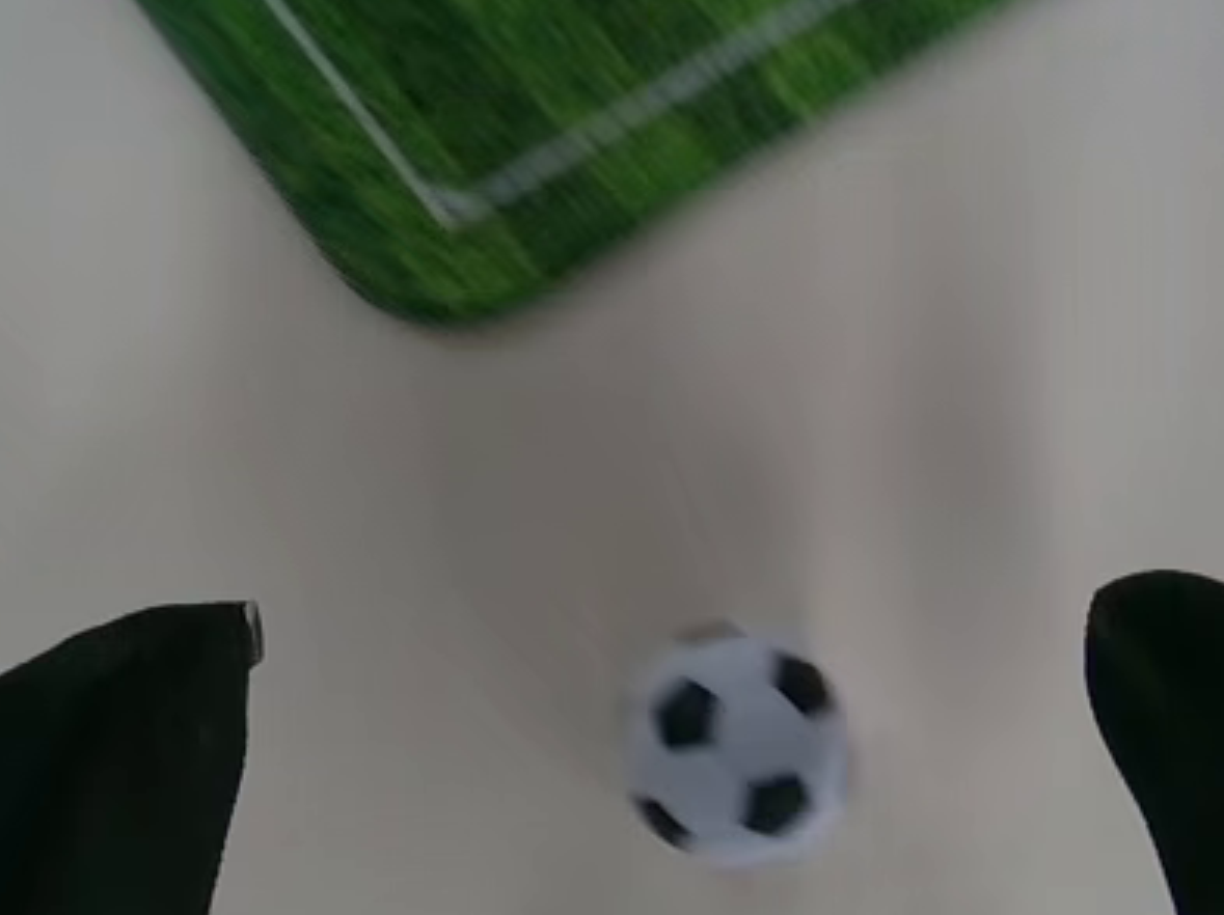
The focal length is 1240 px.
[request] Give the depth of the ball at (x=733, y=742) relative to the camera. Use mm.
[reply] 126 mm
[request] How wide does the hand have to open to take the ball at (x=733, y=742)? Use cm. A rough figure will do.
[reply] 2 cm
